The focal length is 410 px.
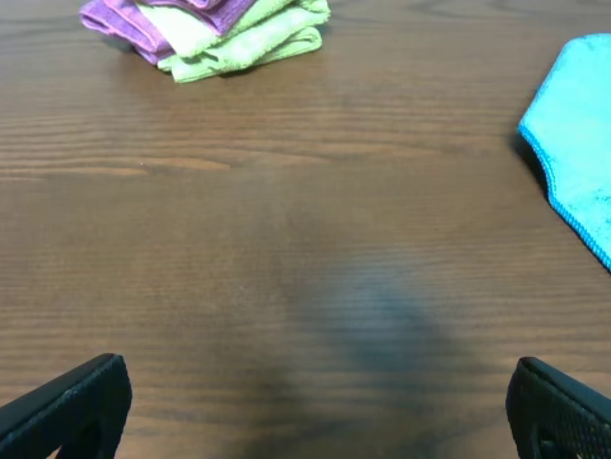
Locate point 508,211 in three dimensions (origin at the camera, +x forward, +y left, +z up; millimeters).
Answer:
(276, -137, 12)

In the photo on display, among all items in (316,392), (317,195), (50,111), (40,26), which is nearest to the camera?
(316,392)

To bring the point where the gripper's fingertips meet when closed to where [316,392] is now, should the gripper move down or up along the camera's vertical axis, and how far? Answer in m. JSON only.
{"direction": "down", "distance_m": 0.047}

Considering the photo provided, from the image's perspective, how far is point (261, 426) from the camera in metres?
0.20

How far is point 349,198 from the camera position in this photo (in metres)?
0.29

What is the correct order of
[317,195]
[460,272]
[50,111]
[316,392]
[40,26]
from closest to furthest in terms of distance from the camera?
[316,392] → [460,272] → [317,195] → [50,111] → [40,26]

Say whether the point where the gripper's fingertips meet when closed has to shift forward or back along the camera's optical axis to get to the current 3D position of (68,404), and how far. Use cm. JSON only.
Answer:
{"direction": "back", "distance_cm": 2.0}

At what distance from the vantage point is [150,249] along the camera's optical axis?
0.27 meters

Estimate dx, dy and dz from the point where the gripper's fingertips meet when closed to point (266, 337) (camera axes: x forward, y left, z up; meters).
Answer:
(0.130, 0.022, -0.025)

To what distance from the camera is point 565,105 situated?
1.078ft

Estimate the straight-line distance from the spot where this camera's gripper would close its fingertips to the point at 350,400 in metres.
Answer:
0.12

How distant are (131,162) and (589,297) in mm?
323

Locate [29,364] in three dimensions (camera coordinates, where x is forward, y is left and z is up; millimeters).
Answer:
(221, 147, -72)

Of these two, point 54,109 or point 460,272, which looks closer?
point 460,272

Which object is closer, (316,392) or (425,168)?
(316,392)

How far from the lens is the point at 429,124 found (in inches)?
13.20

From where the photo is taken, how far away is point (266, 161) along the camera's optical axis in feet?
1.03

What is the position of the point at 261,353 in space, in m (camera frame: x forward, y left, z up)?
(0.220, 0.023, -0.066)

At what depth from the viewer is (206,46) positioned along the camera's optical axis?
0.36 m

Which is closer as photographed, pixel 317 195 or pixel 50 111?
pixel 317 195

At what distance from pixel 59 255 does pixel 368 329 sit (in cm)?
19.9

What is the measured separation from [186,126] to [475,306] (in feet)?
0.85

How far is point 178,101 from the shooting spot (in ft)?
1.21

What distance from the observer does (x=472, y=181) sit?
0.29 metres

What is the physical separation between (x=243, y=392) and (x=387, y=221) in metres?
0.14

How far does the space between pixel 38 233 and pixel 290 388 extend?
19.9 centimetres

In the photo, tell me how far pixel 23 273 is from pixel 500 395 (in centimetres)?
28.3
